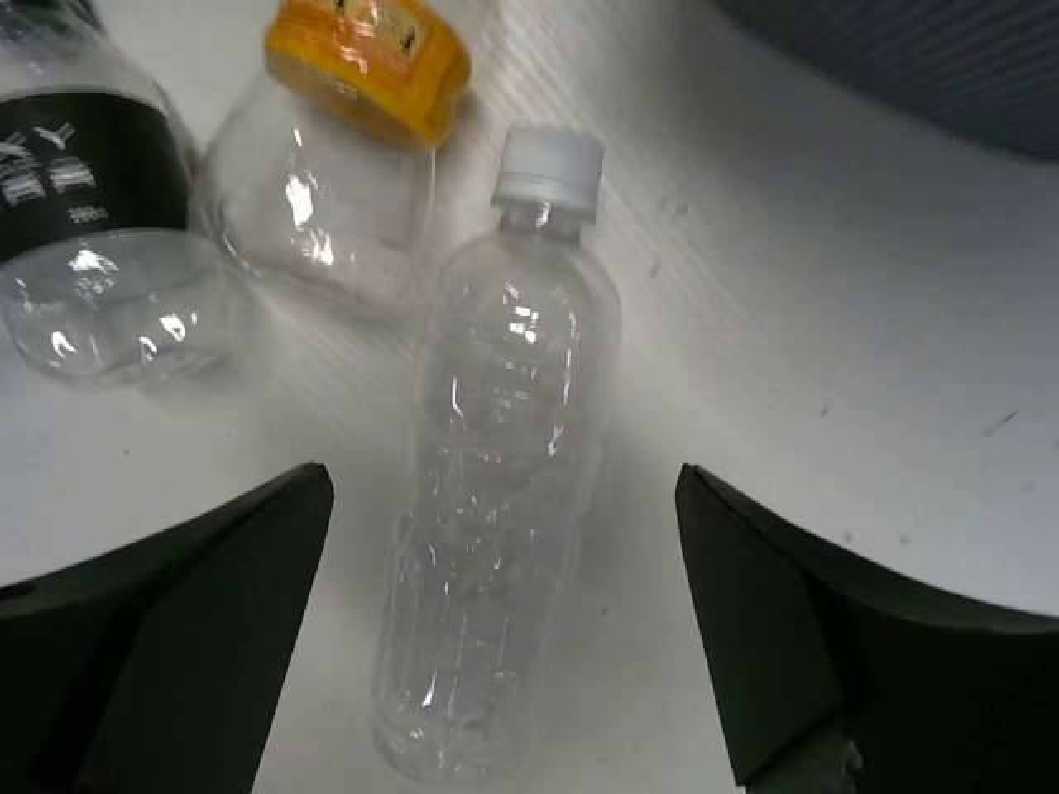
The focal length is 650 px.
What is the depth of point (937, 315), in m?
0.229
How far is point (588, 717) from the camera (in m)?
0.271
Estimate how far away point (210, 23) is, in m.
0.217
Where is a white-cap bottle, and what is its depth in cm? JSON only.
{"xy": [523, 326], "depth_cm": 23.6}
